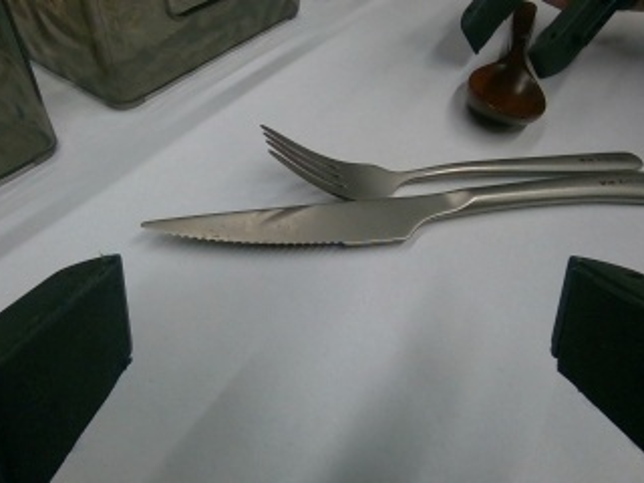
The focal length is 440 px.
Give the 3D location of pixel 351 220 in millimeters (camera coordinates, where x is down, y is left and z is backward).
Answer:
(-8, -11, -164)

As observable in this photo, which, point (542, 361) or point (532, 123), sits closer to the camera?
point (542, 361)

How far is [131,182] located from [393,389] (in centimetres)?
12.4

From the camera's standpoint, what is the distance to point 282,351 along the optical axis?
13.1 centimetres

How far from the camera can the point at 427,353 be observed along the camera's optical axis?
0.448 ft

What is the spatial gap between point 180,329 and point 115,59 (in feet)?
0.402

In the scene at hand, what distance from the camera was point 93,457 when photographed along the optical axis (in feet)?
0.345

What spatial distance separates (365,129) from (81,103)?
13.3cm

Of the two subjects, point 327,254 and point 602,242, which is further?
point 602,242

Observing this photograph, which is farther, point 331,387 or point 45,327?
point 331,387

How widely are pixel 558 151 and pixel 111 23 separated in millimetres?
209

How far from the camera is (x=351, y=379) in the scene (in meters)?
0.128

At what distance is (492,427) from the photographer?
0.124m

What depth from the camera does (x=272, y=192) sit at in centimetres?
17.4

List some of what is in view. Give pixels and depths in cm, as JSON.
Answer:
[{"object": "knife", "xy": [399, 212], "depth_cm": 17.0}]

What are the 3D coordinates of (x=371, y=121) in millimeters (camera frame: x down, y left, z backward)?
(-58, -24, -213)

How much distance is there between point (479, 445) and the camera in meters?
0.121

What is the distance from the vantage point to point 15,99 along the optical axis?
0.490 ft
